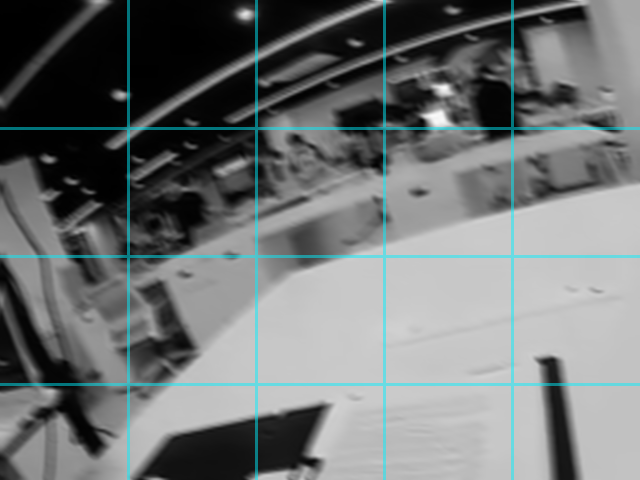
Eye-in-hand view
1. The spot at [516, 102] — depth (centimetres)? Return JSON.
{"estimate_cm": 429}
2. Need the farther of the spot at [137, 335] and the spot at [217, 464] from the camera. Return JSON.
{"estimate": "spot at [137, 335]"}
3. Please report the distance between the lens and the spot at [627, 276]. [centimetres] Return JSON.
{"estimate_cm": 52}
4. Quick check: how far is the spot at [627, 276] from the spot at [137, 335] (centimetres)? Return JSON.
{"estimate_cm": 321}
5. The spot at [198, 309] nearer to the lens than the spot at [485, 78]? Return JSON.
{"estimate": true}
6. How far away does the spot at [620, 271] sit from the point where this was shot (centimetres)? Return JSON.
{"estimate_cm": 54}
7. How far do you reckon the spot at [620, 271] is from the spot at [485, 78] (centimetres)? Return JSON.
{"estimate_cm": 425}
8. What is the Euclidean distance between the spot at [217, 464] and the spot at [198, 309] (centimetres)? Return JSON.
{"estimate_cm": 261}
